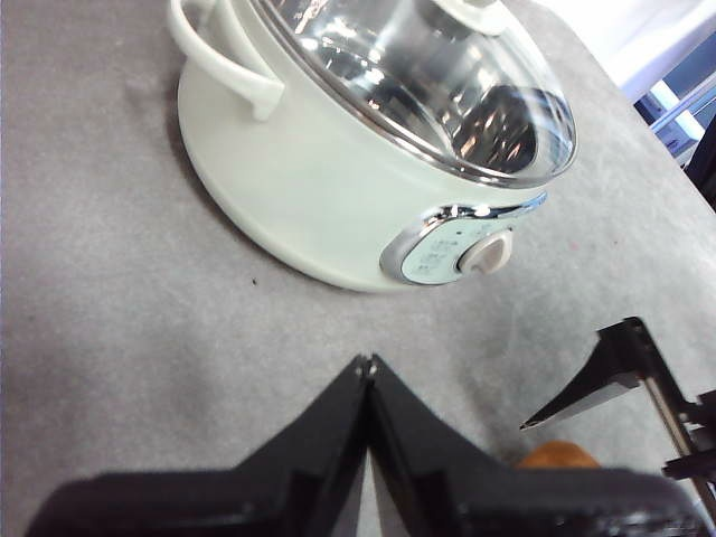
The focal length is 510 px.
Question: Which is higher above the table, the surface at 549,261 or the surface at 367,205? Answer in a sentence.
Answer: The surface at 367,205 is higher.

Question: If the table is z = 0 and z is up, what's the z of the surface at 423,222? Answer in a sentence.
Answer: It's 102 mm up.

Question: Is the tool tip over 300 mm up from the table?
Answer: No

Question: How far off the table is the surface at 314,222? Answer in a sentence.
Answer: Its height is 65 mm.

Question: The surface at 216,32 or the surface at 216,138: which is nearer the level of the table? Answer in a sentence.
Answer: It's the surface at 216,138.

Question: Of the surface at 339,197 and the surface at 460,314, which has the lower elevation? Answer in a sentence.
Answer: It's the surface at 460,314.

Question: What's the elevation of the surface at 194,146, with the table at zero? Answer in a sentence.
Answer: It's 37 mm up.

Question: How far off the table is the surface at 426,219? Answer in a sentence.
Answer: Its height is 104 mm.

